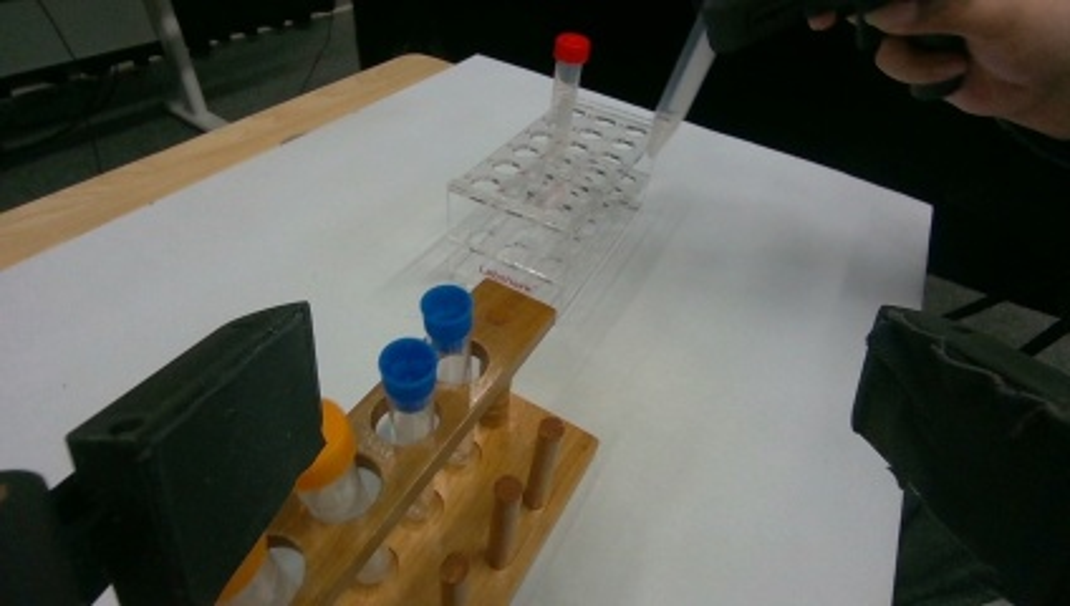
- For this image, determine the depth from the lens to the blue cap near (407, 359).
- About 6.2 in.
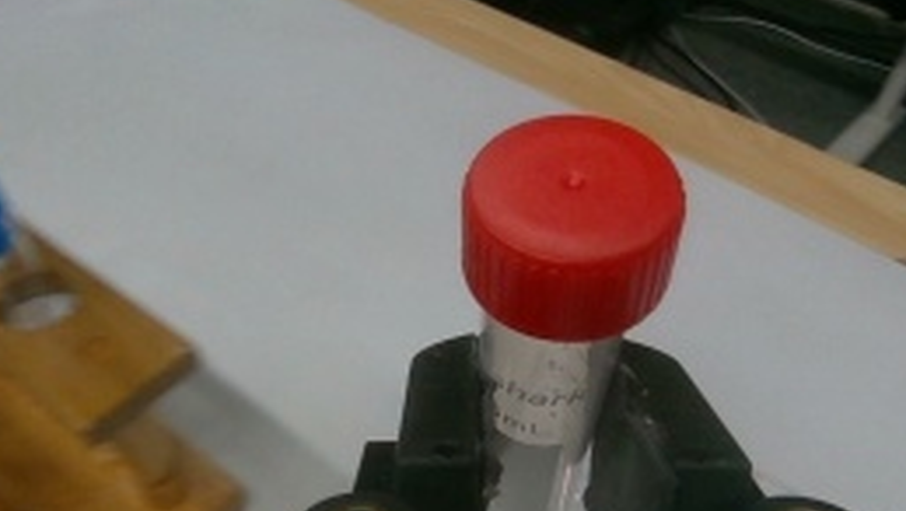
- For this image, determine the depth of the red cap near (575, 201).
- About 2.7 in.
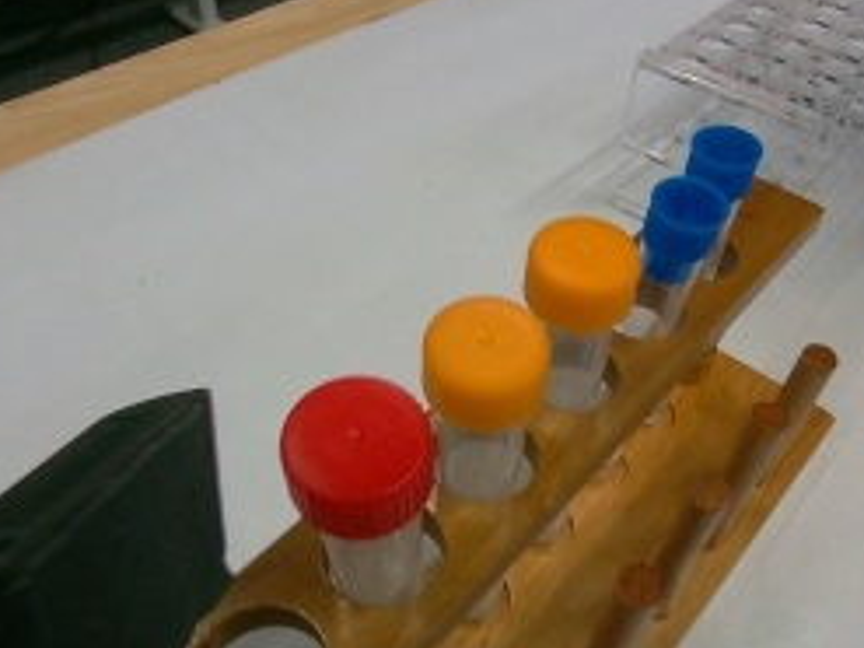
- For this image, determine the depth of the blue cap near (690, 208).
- About 6.4 in.
